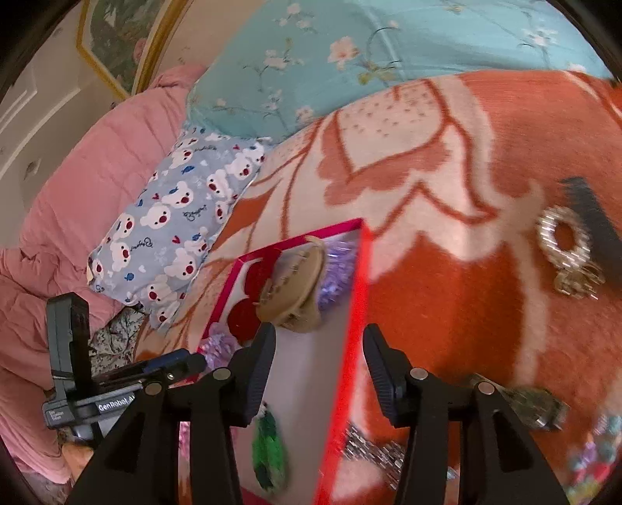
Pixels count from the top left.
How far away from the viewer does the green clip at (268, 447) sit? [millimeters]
158 mm
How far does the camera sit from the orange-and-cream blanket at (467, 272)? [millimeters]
182 mm
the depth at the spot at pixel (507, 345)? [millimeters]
124 mm
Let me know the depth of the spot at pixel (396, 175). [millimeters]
289 mm
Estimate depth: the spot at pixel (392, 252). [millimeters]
235 mm
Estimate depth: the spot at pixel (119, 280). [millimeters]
420 mm
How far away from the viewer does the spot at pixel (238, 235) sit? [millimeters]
482 mm
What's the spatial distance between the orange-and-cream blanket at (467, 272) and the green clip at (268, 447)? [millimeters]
229 mm
